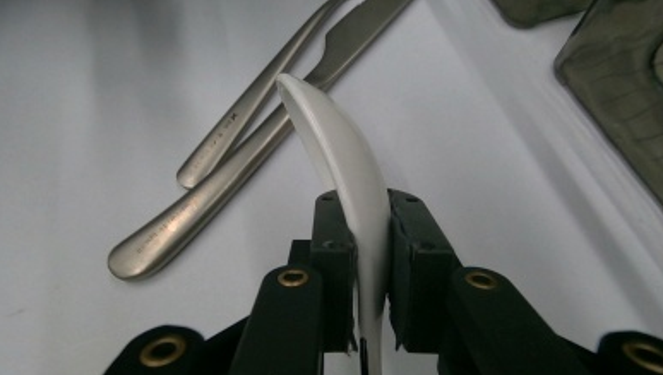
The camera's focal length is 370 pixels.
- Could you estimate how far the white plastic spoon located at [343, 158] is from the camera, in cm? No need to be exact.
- The camera is separated from the white plastic spoon located at [343, 158] by 9 cm.
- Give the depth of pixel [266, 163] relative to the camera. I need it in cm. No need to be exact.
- Pixel [266, 163] lies at roughly 15 cm from the camera.
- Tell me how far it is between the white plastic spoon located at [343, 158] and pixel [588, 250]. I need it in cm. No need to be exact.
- A straight line from the white plastic spoon located at [343, 158] to pixel [588, 250] would be 10 cm long.
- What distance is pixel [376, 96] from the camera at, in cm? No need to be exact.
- The range from the camera to pixel [376, 96] is 17 cm.
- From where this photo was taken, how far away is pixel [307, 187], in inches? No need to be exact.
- Looking through the camera, pixel [307, 187] is about 6 in away.
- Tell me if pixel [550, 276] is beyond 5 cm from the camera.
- Yes
